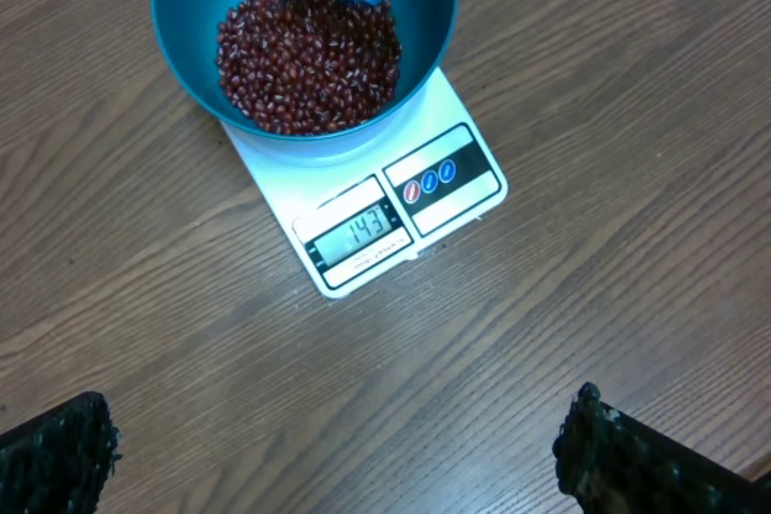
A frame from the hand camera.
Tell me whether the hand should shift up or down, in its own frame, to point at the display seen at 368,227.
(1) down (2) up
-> (1)
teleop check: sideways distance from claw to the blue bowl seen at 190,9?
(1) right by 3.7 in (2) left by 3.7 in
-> (2)
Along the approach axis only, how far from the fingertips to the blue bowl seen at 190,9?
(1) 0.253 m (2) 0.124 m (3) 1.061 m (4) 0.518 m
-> (1)
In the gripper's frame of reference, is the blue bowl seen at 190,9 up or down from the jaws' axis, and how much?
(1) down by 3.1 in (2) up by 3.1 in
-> (2)
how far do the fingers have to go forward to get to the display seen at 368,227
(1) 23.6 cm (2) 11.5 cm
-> (1)
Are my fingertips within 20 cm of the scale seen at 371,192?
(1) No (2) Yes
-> (1)
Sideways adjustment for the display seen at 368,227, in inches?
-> Right by 0.6 in.
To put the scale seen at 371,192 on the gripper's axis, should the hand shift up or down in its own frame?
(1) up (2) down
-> (2)
